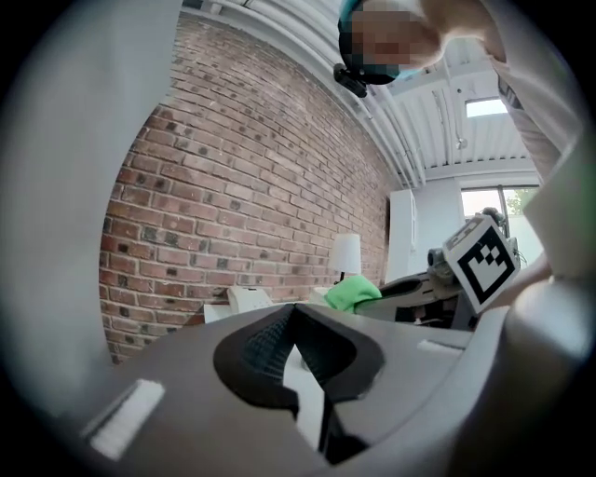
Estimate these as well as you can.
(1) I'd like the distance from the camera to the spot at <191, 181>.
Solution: 42.5 centimeters
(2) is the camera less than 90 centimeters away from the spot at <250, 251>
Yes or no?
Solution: yes
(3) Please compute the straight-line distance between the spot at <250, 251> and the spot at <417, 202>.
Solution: 319.5 centimeters
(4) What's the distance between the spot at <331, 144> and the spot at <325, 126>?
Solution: 15.9 centimeters
